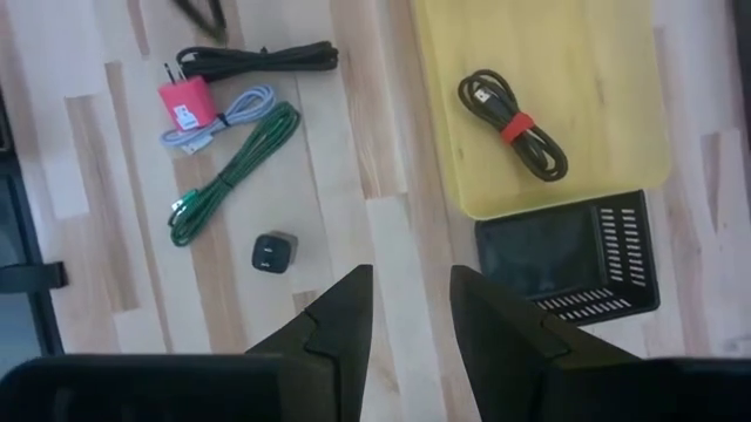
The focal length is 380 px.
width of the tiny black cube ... 3.6 cm
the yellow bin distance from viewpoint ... 38.0 cm
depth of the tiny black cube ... 33.4 cm
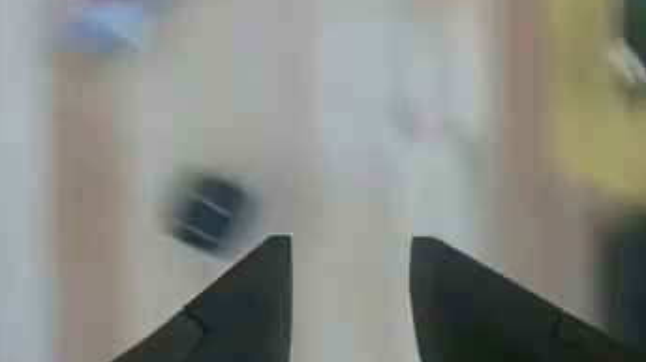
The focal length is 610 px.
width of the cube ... 3.3 cm
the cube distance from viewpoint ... 26.6 cm
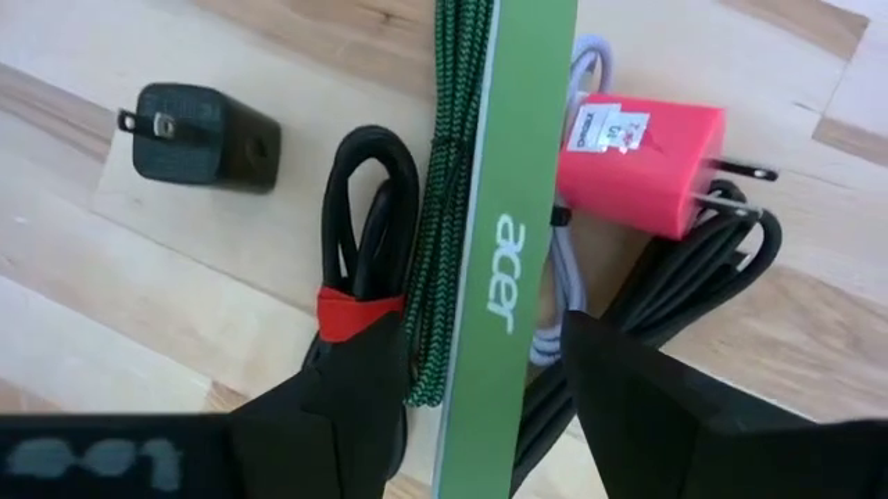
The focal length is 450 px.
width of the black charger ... 3.1 cm
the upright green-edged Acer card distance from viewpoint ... 8.7 cm
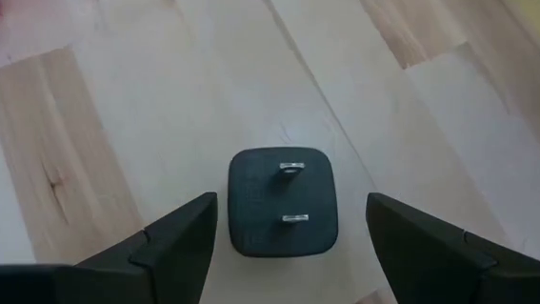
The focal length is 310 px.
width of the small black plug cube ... 3.2 cm
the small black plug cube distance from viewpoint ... 8.7 cm
